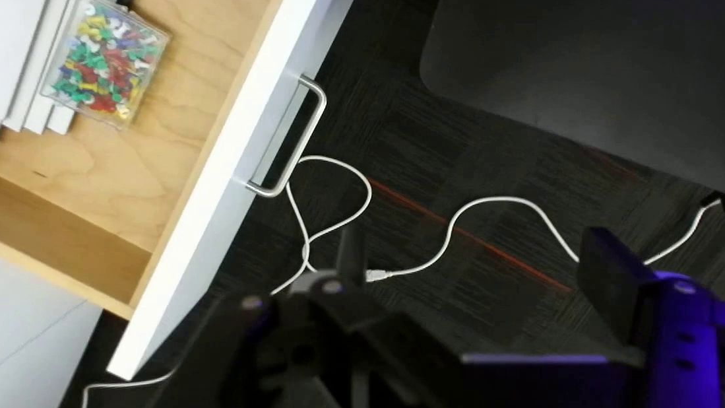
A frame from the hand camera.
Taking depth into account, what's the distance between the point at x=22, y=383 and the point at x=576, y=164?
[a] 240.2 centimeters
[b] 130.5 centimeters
b
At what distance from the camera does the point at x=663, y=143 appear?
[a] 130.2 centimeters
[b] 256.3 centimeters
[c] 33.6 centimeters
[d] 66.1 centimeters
c
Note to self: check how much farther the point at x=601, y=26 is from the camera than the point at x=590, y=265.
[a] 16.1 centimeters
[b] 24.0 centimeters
a
